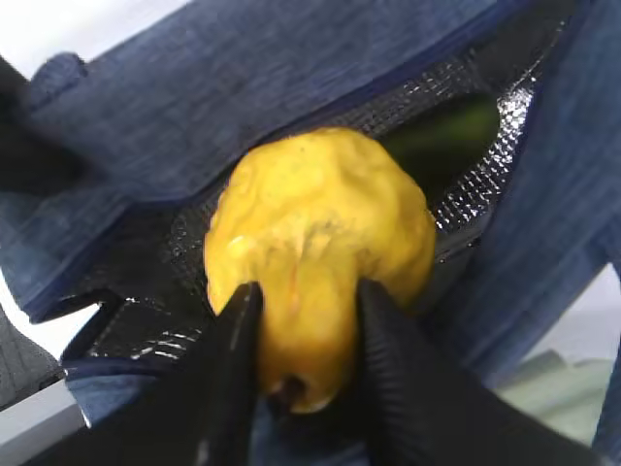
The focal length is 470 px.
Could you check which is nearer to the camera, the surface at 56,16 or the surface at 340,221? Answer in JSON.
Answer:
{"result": "surface at 340,221"}
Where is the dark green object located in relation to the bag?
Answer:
The dark green object is inside the bag, against its shiny lining.
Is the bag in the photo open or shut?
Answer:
Open
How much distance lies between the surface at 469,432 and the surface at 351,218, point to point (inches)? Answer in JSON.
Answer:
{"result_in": 2.5}
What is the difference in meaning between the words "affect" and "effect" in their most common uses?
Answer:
"Affect" is usually a verb meaning to influence, whereas "effect" is usually a noun meaning a result.
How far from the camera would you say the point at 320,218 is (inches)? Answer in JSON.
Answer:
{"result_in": 4.6}
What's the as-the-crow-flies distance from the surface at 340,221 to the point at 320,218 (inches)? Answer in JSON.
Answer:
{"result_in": 0.2}
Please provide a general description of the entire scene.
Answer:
A blue fabric bag with a shiny, textured lining is viewed from above. A large yellow object is positioned between two dark gripper fingers over the opening, and a dark green object with a rounded end rests inside. Portions of a white surface, a pale green material and a dark grey material are visible around the bag.
